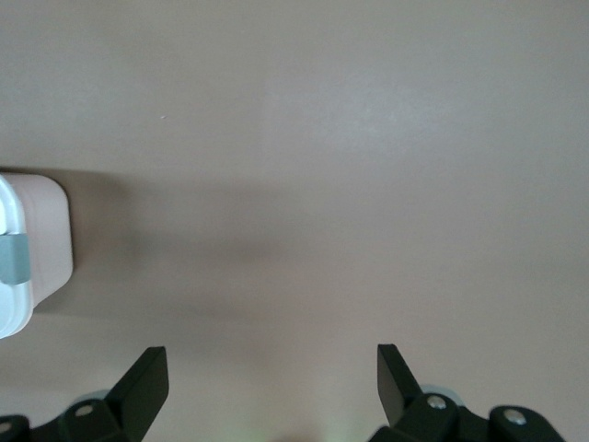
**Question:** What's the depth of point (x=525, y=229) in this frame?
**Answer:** Approx. 57.1 centimetres.

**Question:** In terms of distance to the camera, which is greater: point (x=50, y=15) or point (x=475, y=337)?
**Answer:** Point (x=475, y=337).

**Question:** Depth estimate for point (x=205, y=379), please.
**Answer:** Approx. 65.4 centimetres.

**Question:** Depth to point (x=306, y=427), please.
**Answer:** Approx. 66.9 centimetres.

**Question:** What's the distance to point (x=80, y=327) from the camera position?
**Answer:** Approx. 64.0 centimetres.

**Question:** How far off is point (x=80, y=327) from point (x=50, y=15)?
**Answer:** Approx. 51.3 centimetres.

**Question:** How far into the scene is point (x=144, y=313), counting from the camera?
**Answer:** Approx. 62.9 centimetres.

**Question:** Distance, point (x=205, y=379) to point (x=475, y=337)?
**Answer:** Approx. 48.9 centimetres.

